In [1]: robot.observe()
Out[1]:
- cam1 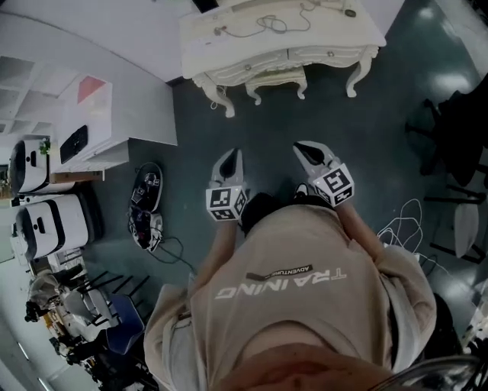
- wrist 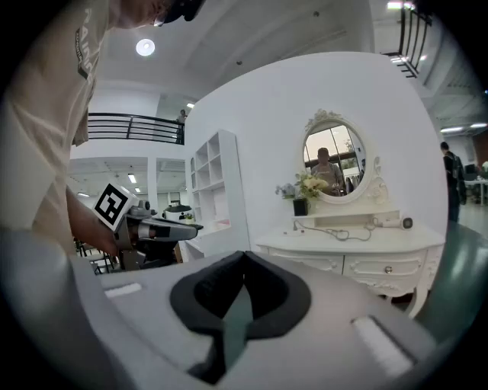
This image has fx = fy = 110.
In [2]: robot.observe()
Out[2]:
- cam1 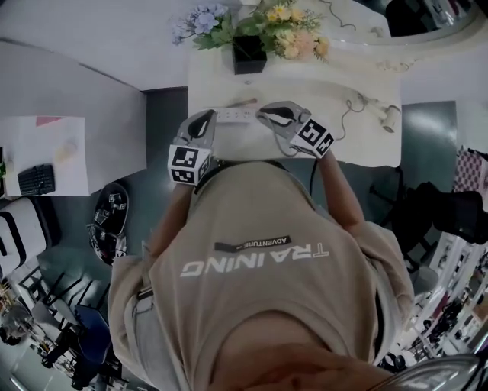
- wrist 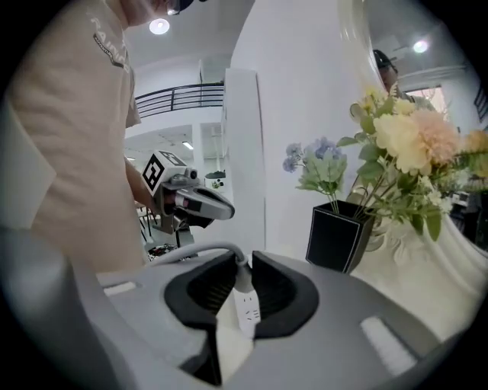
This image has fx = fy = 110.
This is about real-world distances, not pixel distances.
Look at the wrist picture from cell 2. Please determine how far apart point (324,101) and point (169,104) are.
12.0 feet.

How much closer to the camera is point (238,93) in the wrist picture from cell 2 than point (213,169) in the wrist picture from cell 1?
2.5 feet.

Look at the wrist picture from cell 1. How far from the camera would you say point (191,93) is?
10.0 feet.

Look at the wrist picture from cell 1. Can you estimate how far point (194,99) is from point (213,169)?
12.8 feet.

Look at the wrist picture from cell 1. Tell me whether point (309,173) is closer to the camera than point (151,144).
Yes.

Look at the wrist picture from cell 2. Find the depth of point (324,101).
0.8 feet.

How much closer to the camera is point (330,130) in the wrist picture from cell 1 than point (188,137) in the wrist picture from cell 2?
7.9 feet.

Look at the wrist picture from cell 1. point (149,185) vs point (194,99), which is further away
Point (194,99).

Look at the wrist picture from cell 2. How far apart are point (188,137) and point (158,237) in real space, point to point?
9.9 feet.

